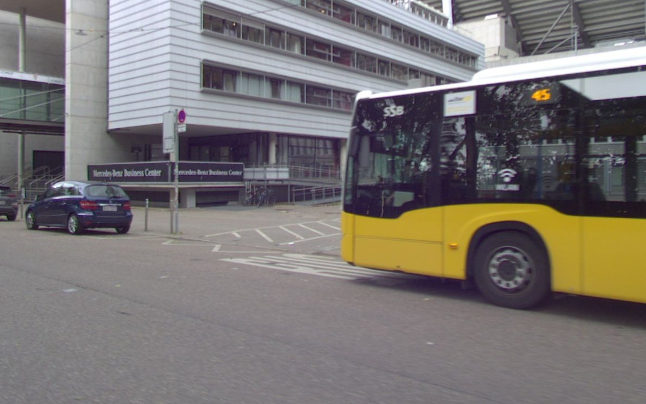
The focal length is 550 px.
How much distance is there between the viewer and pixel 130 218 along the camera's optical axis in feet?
53.5

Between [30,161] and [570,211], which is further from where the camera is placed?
[30,161]

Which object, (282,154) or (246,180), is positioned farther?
(282,154)

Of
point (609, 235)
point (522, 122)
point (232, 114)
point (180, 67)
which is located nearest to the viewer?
point (609, 235)

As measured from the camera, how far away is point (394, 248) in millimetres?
7876

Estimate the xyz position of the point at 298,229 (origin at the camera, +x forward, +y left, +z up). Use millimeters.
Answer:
(17450, 791, -842)

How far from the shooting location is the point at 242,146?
33.4m

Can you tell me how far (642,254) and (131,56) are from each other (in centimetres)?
2704

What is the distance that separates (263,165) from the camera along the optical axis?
3528 cm

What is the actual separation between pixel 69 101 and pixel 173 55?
27.7ft

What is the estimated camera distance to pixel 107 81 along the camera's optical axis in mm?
31939

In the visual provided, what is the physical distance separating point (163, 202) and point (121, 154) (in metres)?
5.93

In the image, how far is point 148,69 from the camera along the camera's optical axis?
2692 cm

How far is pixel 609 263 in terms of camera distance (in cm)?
616

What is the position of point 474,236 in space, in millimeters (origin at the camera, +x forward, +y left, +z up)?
(7185, -1939, -429)

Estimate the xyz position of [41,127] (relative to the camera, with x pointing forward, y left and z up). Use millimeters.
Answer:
(35324, 18773, 4800)

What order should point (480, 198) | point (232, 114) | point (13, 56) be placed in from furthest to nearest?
point (13, 56) > point (232, 114) > point (480, 198)

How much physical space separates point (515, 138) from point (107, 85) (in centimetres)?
2841

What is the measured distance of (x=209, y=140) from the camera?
38186 mm

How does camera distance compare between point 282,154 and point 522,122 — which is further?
point 282,154

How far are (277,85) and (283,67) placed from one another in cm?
112

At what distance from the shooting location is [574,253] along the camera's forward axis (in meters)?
6.37

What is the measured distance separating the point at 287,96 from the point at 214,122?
6253 millimetres
